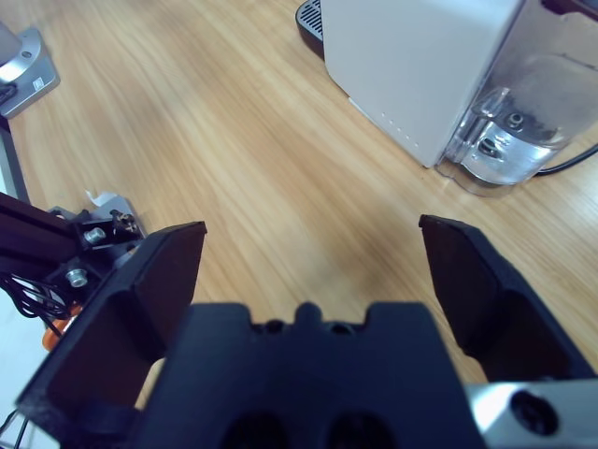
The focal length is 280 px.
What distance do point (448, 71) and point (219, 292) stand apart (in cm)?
25.6

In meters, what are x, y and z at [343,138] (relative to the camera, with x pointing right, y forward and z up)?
(0.040, 0.303, 0.108)

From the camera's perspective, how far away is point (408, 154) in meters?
0.286

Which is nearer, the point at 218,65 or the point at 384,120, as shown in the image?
the point at 384,120

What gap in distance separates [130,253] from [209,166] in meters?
0.122

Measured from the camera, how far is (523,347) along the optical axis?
6.9 cm

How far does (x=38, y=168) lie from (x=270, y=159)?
1.010 feet

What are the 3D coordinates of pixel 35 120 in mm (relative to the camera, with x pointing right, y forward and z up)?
(-383, 379, 166)

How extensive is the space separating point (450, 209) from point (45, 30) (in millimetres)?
707

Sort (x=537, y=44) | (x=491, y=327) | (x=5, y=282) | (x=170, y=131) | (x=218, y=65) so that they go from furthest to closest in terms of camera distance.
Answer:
(x=218, y=65)
(x=170, y=131)
(x=5, y=282)
(x=537, y=44)
(x=491, y=327)

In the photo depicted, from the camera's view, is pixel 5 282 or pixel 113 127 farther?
pixel 113 127

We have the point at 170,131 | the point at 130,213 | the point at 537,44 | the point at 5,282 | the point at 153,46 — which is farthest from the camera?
the point at 153,46

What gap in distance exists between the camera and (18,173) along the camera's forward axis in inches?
13.83

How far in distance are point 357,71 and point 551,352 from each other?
11.23 inches

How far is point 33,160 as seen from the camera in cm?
35.4

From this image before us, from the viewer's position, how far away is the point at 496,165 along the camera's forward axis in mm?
222

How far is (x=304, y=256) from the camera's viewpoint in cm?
26.6

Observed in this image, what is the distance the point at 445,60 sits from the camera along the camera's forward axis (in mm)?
183

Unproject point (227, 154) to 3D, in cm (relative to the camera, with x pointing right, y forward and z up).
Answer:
(-9.0, 31.5, 9.4)

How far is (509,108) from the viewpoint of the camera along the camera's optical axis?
0.179 meters

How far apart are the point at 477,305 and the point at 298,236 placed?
0.202 metres

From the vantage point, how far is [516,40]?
14.5 cm

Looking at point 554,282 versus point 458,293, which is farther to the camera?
point 554,282
